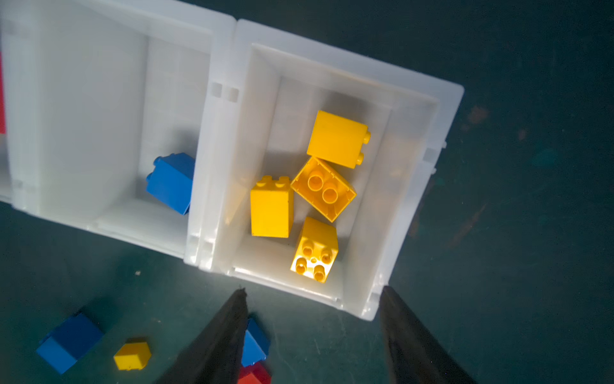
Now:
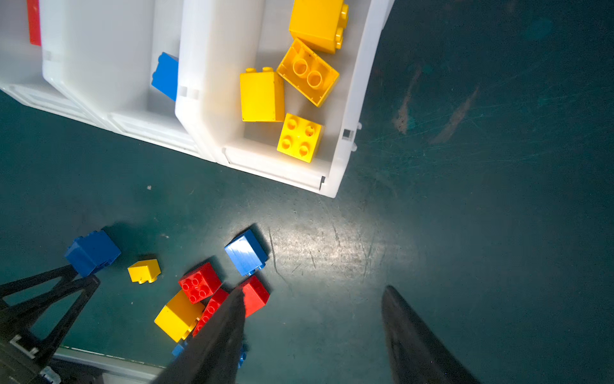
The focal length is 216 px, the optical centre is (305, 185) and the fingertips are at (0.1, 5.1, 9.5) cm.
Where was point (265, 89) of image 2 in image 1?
[279, 207]
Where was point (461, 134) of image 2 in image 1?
[468, 242]
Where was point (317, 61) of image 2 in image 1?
[334, 179]
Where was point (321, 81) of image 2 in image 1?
[337, 198]
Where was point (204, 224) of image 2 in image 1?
[202, 311]
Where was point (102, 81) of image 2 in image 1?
[84, 193]
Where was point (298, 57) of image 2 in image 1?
[314, 173]
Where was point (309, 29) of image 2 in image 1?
[330, 155]
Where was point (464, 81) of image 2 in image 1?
[473, 196]
